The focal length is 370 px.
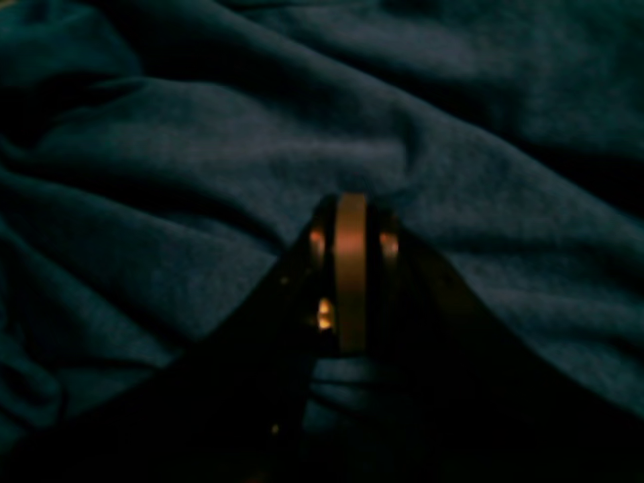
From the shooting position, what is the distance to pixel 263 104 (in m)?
0.14

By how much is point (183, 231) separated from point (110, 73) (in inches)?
3.20

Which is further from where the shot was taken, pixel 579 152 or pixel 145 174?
pixel 145 174

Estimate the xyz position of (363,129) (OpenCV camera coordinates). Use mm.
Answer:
(14, -38, 124)

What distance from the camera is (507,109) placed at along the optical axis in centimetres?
11.0

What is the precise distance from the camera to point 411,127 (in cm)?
11.5

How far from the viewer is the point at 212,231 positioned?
134mm

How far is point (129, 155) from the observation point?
0.468ft

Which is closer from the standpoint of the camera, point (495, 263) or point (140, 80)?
point (495, 263)

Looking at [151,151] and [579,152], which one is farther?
[151,151]

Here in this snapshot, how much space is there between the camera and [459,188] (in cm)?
10.7

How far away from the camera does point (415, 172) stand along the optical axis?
113 mm

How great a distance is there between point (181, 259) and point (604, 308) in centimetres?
12.8

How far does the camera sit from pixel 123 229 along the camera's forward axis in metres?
0.13

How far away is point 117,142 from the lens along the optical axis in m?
0.15

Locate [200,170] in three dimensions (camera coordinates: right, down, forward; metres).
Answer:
(-0.042, -0.025, 0.134)

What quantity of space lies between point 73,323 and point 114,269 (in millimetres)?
26

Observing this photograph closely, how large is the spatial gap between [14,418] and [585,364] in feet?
0.63

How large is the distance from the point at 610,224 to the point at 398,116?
2.72 inches

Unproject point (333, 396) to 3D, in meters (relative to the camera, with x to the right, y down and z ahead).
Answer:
(0.004, 0.045, 0.106)
